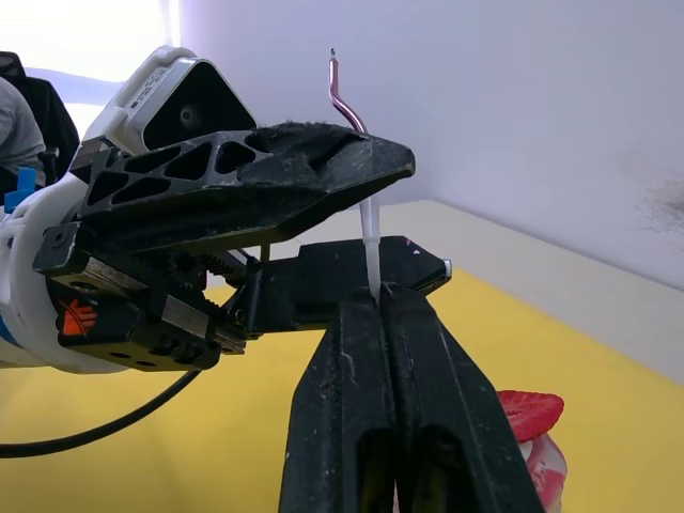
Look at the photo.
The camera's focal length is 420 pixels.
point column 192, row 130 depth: 152 millimeters
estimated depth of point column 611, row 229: 628 millimeters
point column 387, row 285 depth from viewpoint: 91 millimeters
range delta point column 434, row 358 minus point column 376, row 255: -31 millimeters
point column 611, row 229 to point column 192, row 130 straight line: 672 millimeters
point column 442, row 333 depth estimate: 73 millimeters
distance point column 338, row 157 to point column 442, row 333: 42 millimeters
